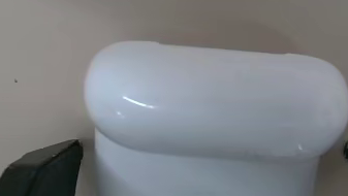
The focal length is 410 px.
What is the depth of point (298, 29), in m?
0.091
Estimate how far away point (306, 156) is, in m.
0.082
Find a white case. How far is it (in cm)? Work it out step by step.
Location: (216, 159)
Opposite edges: (95, 143), (317, 162)
Span in the image = sqrt((317 - 95)**2 + (162 - 143)**2) = 223 px
Actual span ~ 4.8 cm
Depth = focal length * actual span / span in the image = 410 * 4.8 / 223 = 8.8 cm
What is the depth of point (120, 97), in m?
0.076
